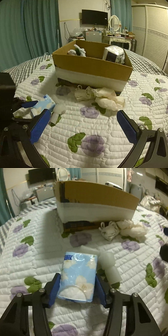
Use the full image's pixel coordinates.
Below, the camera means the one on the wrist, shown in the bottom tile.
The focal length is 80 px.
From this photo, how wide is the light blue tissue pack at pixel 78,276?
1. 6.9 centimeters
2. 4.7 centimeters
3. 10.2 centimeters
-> 2.
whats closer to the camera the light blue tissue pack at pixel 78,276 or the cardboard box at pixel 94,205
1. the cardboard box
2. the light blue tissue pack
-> 2.
